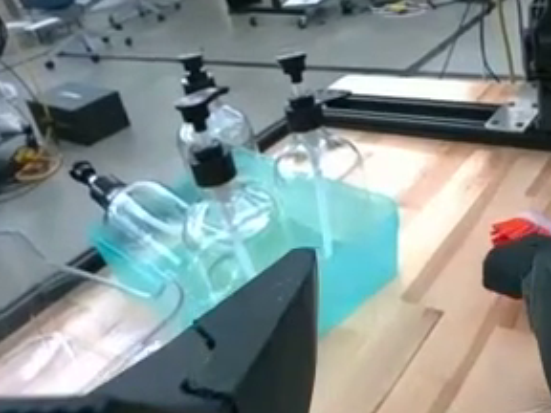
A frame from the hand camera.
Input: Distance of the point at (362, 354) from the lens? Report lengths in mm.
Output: About 473 mm from the camera.
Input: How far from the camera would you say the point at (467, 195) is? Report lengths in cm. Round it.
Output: 62 cm or so.
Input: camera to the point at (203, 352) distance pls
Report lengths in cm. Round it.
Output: It's roughly 7 cm from the lens.
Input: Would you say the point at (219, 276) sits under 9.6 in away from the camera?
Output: no
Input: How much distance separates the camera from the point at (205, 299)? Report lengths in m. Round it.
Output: 0.58 m or so.
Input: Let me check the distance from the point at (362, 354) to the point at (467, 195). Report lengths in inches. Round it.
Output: 9 in
